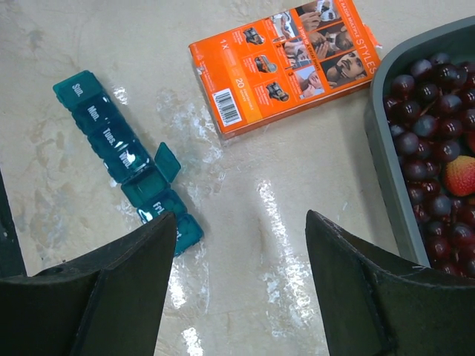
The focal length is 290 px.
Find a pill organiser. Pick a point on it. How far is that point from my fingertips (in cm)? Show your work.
Where the fingertips would meet: at (240, 217), depth ~ 14.9 cm
Pill organiser: at (145, 177), depth ~ 28.2 cm
Forward = object depth - fingertip depth = 28.2 - 14.9 = 13.3 cm
Right of the fingertips ~ -9.3 cm
Down from the fingertips ~ -2.3 cm
Straight-line distance = sqrt(forward**2 + right**2 + down**2) = sqrt(13.3**2 + (-9.3)**2 + (-2.3)**2) = 16.4 cm
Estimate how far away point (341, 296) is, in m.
0.10
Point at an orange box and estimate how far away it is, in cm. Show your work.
Position in the image: (268, 70)
Opposite edges: (206, 92), (370, 31)
Size in the image = sqrt((370 - 206)**2 + (92 - 31)**2) = 175 px
Real size ~ 17.8 cm
Distance from the camera = focal length * real size / size in the image = 290 * 17.8 / 175 = 29.5 cm
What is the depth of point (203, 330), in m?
0.28
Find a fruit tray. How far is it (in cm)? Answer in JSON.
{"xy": [453, 38], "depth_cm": 26.3}
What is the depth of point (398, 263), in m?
0.08
